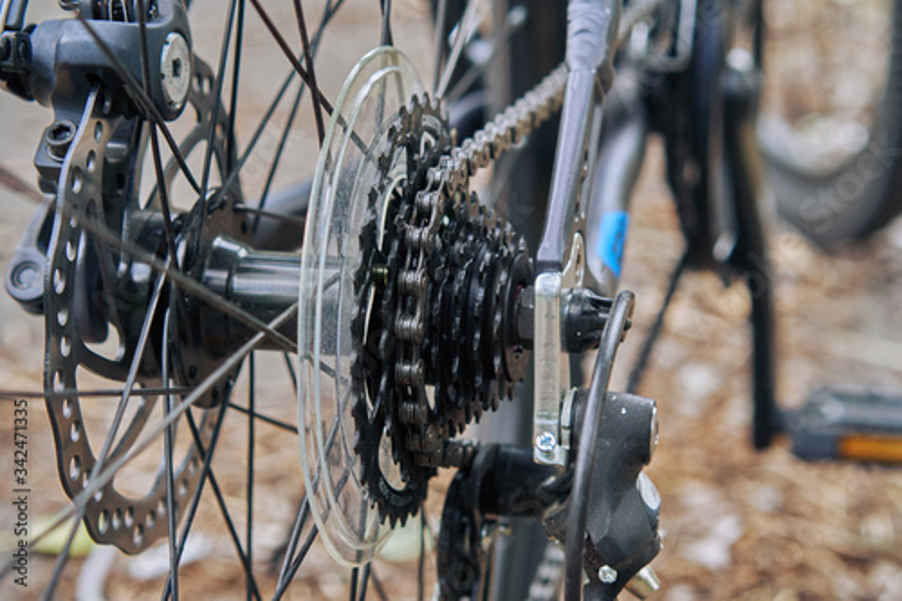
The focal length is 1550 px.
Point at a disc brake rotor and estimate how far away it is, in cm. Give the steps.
Pixel: (112, 325)
Endpoints: (101, 91), (116, 545)
Size in the image = √((116 − 101)² + (545 − 91)²) = 454 px
True size ≈ 14.8 cm
Depth = focal length × true size / size in the image = 1550 × 14.8 / 454 = 50.5 cm
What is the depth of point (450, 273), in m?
0.494
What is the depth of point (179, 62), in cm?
50.6
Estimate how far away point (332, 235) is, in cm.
47.0
